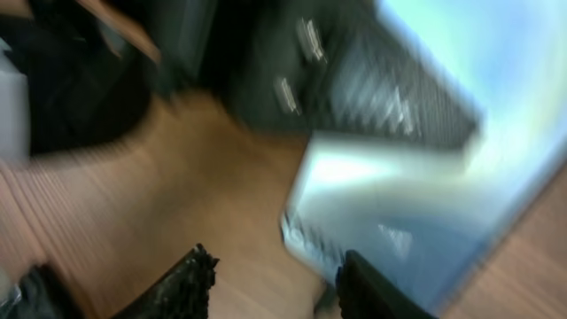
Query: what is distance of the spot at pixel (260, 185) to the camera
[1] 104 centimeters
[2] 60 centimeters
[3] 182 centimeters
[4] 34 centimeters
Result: 4
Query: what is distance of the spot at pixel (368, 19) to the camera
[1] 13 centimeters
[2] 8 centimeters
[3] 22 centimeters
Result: 2
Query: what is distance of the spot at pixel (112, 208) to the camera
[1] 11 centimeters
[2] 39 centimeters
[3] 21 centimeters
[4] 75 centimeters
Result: 2
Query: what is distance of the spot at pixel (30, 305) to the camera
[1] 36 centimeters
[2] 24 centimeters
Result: 1
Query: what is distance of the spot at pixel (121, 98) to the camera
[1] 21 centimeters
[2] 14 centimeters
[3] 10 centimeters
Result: 2
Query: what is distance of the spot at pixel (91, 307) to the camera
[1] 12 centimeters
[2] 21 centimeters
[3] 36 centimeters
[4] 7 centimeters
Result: 3
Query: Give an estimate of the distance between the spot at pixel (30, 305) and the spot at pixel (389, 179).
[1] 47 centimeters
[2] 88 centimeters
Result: 1
